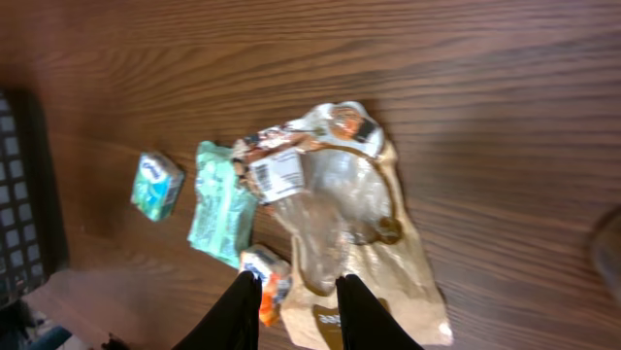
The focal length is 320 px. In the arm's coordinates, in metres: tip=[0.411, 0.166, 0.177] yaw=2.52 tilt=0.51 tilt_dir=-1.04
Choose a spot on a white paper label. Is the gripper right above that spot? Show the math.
White paper label: at (277, 170)
Going straight down, the gripper lands at: (412, 171)
Error right in the picture ≈ -0.108 m
Error up in the picture ≈ -0.004 m
Picture right, in the arm's axes = (cos(yaw), sin(yaw)) = (cos(2.52), sin(2.52)) = (-0.813, 0.582)
Picture up, in the arm's axes = (-sin(yaw), cos(yaw)) = (-0.582, -0.813)
Move = error right × picture right + error up × picture up = -0.108 × (-0.813, 0.582) + (-0.004) × (-0.582, -0.813) = (0.090, -0.060) m
Goal = tip + move = (0.411, 0.166) + (0.090, -0.060) = (0.501, 0.106) m
Distance to move = √(0.090² + (-0.060)²) = 0.108 m
Lined up (within 0.02 m)? 0.108 ≥ 0.02, so no
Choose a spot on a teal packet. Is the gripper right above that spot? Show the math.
Teal packet: at (218, 236)
Going straight down, the gripper lands at: (412, 171)
Error right in the picture ≈ -0.184 m
Error up in the picture ≈ -0.084 m
Picture right, in the arm's axes = (cos(yaw), sin(yaw)) = (cos(2.52), sin(2.52)) = (-0.813, 0.582)
Picture up, in the arm's axes = (-sin(yaw), cos(yaw)) = (-0.582, -0.813)
Move = error right × picture right + error up × picture up = -0.184 × (-0.813, 0.582) + (-0.084) × (-0.582, -0.813) = (0.198, -0.039) m
Goal = tip + move = (0.411, 0.166) + (0.198, -0.039) = (0.609, 0.127) m
Distance to move = √(0.198² + (-0.039)²) = 0.202 m
Lined up (within 0.02 m)? 0.202 ≥ 0.02, so no
